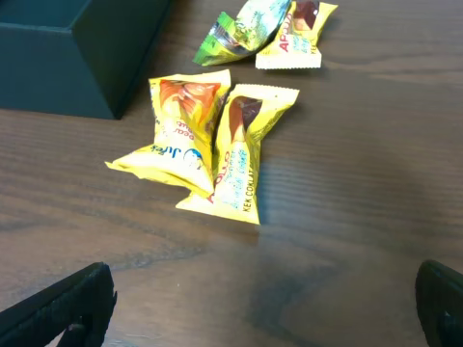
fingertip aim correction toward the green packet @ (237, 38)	left 1.9 centimetres and up 6.5 centimetres
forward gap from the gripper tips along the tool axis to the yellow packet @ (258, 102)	15.0 centimetres
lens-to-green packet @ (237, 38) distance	25.8 centimetres
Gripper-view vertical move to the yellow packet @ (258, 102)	up
